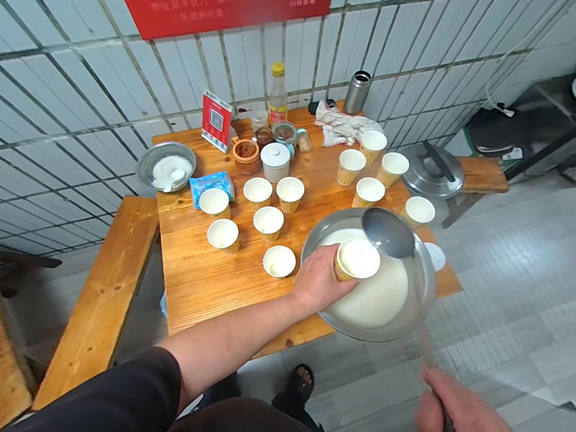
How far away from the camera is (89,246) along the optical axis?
4.432 feet

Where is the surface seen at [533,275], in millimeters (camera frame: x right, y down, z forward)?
(1355, 331, 1367)

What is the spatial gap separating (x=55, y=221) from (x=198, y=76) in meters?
0.954

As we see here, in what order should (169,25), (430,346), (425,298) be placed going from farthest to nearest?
(430,346)
(169,25)
(425,298)

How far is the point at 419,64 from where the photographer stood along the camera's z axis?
94.8 centimetres

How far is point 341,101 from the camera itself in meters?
0.986

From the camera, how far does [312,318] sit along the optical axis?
0.660 m

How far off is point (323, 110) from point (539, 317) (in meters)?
1.533

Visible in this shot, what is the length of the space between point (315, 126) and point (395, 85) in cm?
40.1

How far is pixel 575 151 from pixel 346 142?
1.482 meters

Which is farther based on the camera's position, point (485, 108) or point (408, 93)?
point (485, 108)

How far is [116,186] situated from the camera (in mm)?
1084

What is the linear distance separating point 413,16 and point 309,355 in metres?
1.393

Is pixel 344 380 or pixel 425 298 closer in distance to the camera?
pixel 425 298

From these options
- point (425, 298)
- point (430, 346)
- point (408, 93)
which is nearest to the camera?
point (425, 298)

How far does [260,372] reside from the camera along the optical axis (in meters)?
1.157

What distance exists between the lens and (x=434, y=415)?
0.238 metres

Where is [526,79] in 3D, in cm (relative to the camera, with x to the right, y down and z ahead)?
(107.8, -61.5, 111.6)

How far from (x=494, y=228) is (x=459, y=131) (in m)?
0.595

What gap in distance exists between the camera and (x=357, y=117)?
2.788ft

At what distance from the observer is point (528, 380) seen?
118.7 cm

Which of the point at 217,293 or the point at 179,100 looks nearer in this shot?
the point at 217,293

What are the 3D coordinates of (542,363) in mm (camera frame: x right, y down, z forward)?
(1242, 722, 1206)
